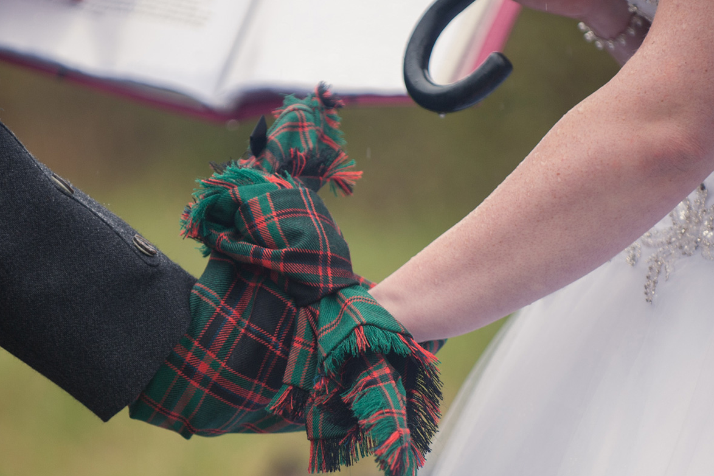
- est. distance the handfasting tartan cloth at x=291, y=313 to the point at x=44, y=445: 69.9 centimetres
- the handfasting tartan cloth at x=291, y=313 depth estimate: 65.8 centimetres
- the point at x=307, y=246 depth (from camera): 64.0 centimetres
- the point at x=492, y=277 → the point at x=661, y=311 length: 13.4 centimetres
